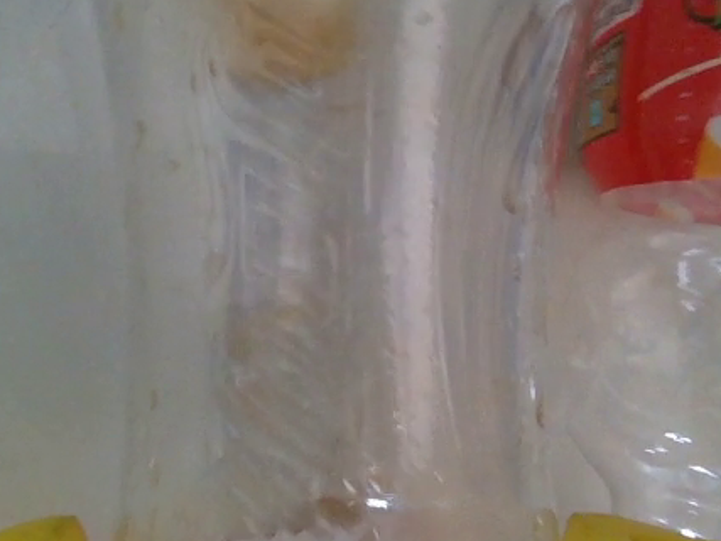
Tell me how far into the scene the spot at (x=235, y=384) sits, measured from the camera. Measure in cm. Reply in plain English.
About 10.6 centimeters.
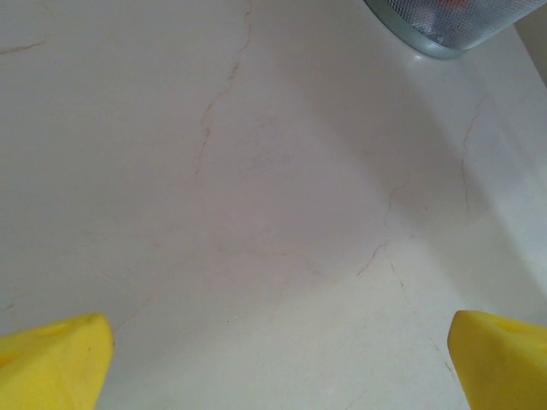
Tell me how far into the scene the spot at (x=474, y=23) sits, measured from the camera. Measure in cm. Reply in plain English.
About 33.9 centimeters.
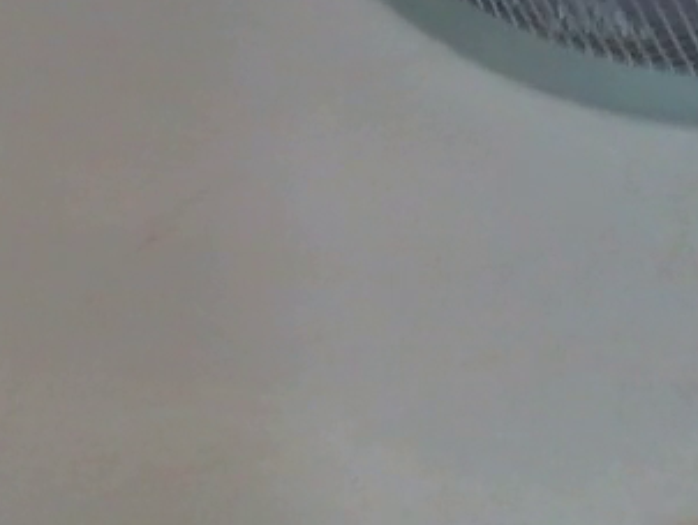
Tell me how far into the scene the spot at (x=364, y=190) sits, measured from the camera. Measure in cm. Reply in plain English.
About 18.4 centimeters.
